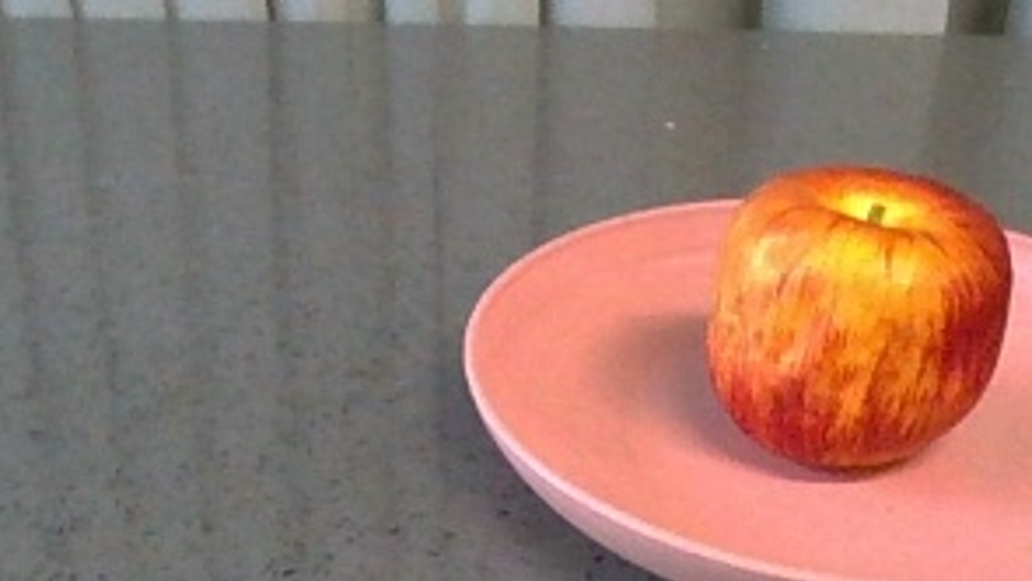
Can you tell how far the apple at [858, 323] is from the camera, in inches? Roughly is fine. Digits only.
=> 12
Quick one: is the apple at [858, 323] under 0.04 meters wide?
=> No.
